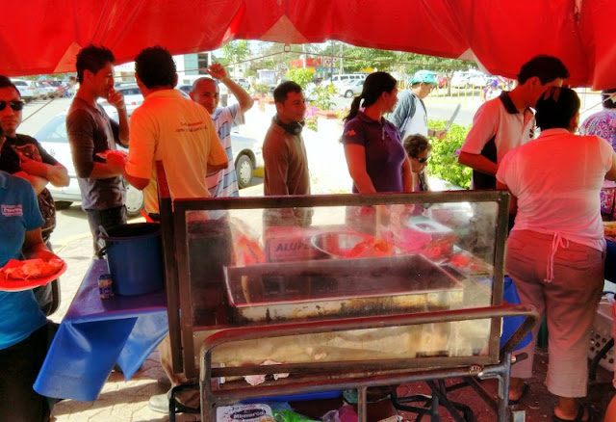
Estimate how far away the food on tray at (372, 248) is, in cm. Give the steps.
Opposite edges: (346, 253), (393, 251)
Real size ~ 17.0 cm
Size in the image = sqrt((393 - 346)**2 + (253 - 251)**2) = 47 px
Focal length ~ 510 px
Depth = focal length * real size / size in the image = 510 * 17.0 / 47 = 184.5 cm
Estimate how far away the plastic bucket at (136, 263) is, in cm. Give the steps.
Opposite edges: (133, 223), (133, 296)
Real size ~ 28.3 cm
Size in the image = 296 - 223 = 73 px
Depth = focal length * real size / size in the image = 510 * 28.3 / 73 = 197.7 cm
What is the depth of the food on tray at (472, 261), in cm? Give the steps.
Opposite edges: (451, 255), (490, 274)
Real size ~ 14.8 cm
Size in the image = sqrt((490 - 451)**2 + (274 - 255)**2) = 43 px
Depth = focal length * real size / size in the image = 510 * 14.8 / 43 = 175.5 cm
